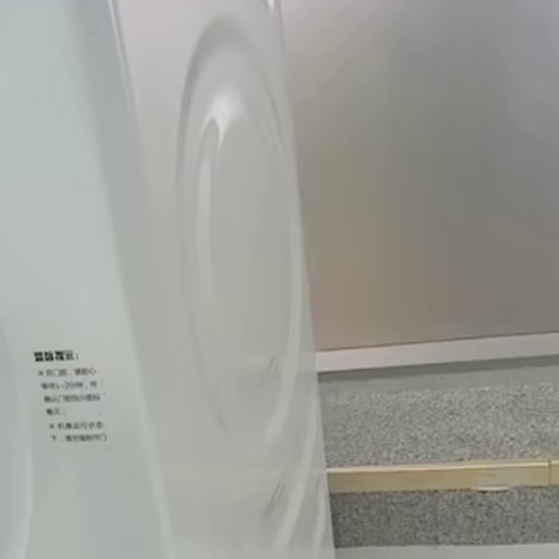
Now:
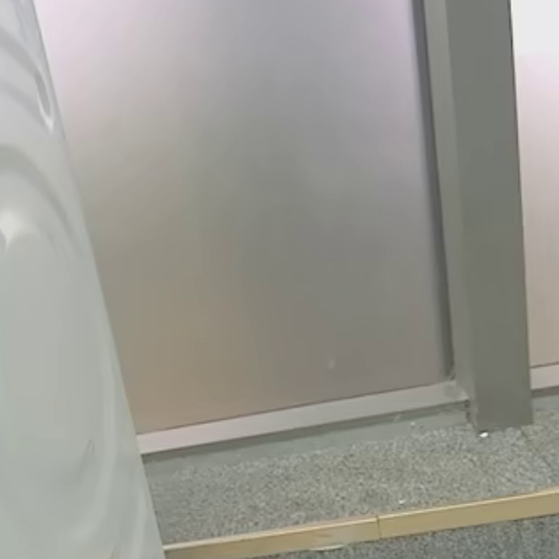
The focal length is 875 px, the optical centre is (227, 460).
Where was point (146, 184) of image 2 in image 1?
[337, 87]
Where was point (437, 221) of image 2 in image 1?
out of view
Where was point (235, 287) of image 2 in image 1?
[418, 205]
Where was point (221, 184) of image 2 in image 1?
[417, 92]
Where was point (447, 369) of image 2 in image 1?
out of view
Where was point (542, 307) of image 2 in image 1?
out of view
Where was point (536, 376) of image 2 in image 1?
out of view
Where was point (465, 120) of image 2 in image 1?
out of view
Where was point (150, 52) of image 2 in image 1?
out of view
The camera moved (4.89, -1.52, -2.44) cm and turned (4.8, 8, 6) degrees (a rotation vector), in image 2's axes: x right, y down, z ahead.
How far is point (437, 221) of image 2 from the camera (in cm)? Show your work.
Same point in image 1: out of view, so can't triangulate
Depth ≈ 132.1 cm
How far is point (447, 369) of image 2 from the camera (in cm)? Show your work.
Same point in image 1: out of view, so can't triangulate
Depth ≈ 140.9 cm
